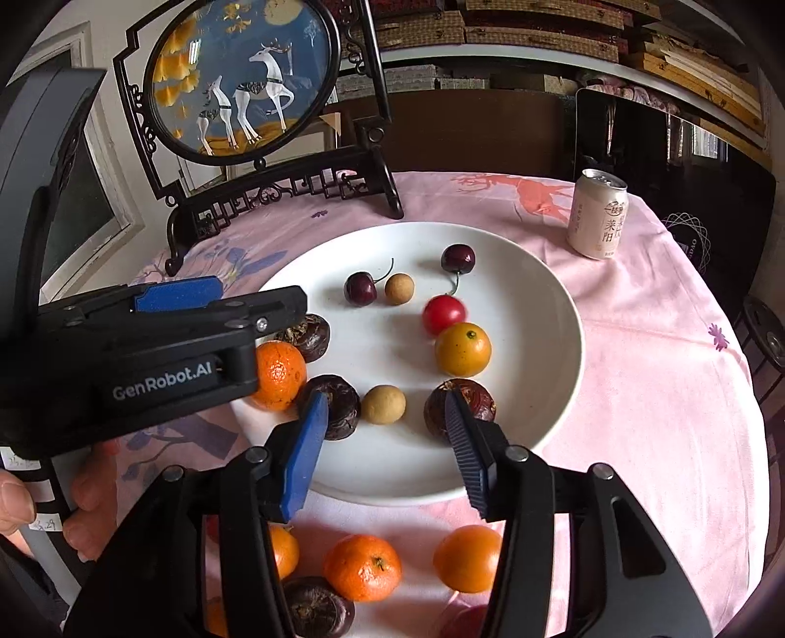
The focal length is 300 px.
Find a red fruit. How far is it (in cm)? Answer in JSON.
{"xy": [445, 311], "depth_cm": 20.3}
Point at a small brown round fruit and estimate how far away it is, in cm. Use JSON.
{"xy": [399, 289], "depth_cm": 24.1}
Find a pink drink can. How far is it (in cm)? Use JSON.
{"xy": [601, 200], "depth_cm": 22.9}
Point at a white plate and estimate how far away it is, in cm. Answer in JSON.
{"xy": [510, 295], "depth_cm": 23.6}
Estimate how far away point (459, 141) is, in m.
0.90
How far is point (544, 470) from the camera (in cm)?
6.5
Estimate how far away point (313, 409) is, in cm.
10.2
